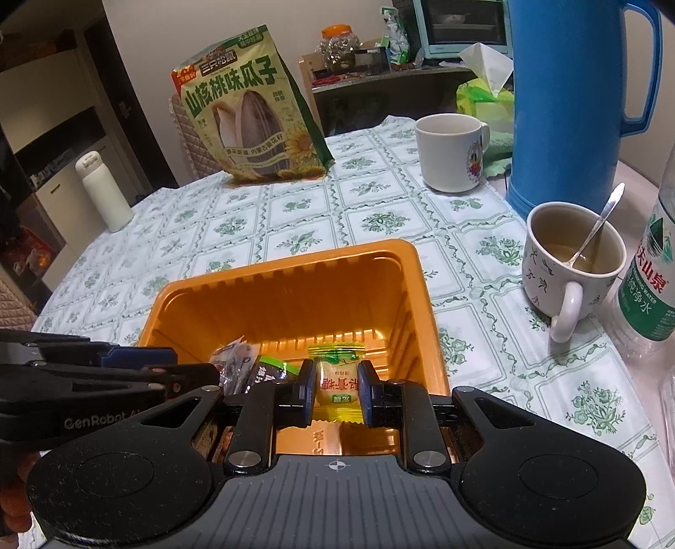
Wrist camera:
Query: depth check: pixel (303, 142) vs pixel (404, 337), which is farther
Tell me briefly.
Result: Farther: pixel (303, 142)
Query: Quick check: how far is pixel (482, 162) from pixel (404, 337)? A rough figure will do. Tell me briefly.
Result: Just about 273 millimeters.
Query: What's the depth of pixel (115, 148) in this frame? A rough figure will do. Answer in a sentence.
Result: That's 2272 millimeters.
Query: How far is pixel (108, 184) from me, looking through this camera? A rough figure will do. Tell me briefly.
Result: About 505 millimeters.
Query: camera to pixel (90, 139) distance pls
A rough figure will do. Tell me briefly.
Result: Looks like 1934 millimeters.
Query: Pixel (303, 142) is how far from pixel (108, 184)? A rough figure will do. Tell me briefly.
Result: Approximately 438 millimeters.
Query: Hey, which is nearer the camera, pixel (482, 162) or pixel (606, 263)? Tell me briefly.
Result: Pixel (606, 263), by the look of it.
